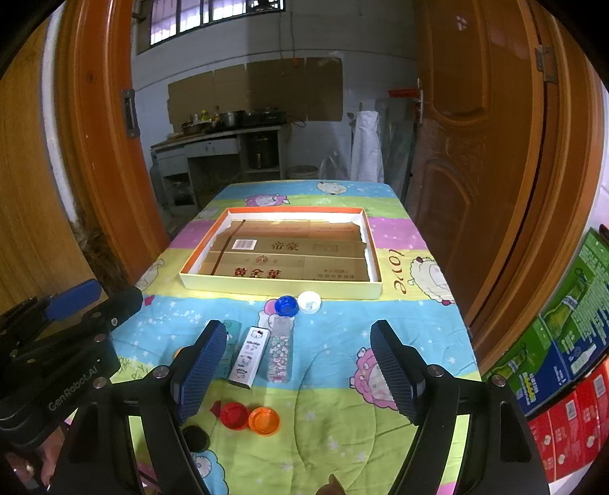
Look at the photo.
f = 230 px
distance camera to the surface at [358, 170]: 153.8 cm
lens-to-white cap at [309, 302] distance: 30.4 cm
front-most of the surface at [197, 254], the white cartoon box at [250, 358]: the white cartoon box at [250, 358]
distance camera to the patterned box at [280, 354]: 23.5 cm
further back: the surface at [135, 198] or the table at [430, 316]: the surface at [135, 198]
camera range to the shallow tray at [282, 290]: 31.9 cm
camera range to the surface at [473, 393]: 6.1 cm
